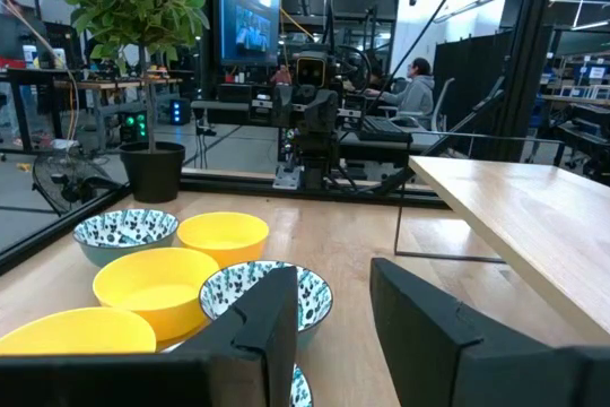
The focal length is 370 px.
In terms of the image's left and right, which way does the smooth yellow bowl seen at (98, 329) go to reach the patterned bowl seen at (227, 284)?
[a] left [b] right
b
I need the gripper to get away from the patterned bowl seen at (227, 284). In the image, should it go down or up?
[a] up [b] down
a
